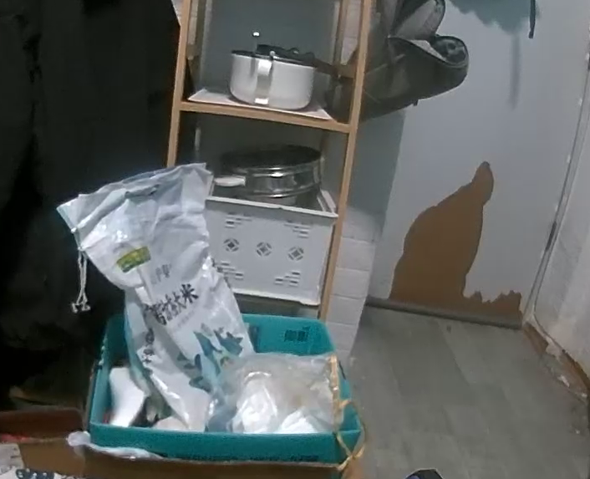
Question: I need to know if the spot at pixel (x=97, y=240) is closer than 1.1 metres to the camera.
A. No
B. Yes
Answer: B.

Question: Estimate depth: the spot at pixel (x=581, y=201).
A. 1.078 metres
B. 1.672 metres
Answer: B.

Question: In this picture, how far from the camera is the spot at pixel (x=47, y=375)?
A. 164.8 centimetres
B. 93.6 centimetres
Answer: B.

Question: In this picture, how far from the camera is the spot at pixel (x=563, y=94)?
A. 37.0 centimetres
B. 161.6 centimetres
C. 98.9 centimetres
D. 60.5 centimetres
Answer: B.

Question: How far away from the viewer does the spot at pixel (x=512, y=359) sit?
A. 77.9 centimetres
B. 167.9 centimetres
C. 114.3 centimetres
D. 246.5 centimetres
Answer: B.

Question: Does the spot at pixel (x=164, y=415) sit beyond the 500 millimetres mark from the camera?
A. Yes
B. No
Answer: A.

